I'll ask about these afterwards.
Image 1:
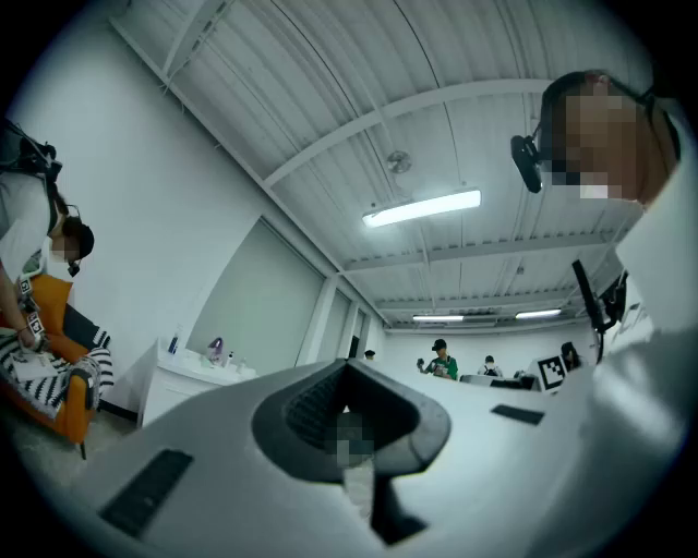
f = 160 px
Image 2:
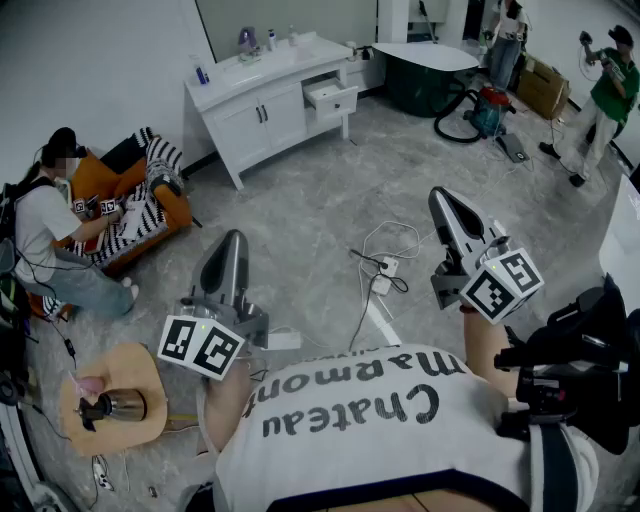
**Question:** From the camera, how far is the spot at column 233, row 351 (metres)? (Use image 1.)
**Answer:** 1.55 m

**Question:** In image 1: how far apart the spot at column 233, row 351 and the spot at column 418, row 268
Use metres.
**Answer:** 2.89 m

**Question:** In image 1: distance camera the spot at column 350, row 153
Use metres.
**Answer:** 1.39 m

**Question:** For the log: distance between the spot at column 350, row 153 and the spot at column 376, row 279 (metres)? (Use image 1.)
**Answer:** 2.31 m

